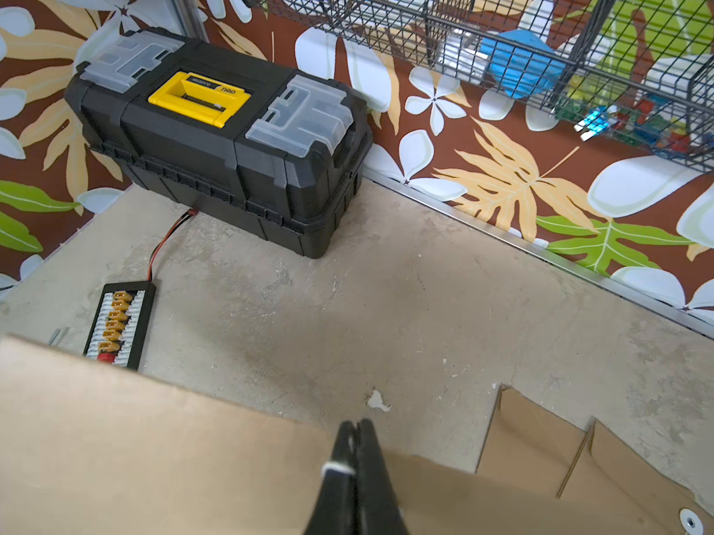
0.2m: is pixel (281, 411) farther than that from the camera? Yes.
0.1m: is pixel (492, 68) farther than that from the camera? Yes.
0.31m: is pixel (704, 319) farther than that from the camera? Yes.
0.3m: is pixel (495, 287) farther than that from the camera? Yes.
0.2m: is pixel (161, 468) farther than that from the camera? No.
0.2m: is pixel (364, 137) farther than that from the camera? Yes.
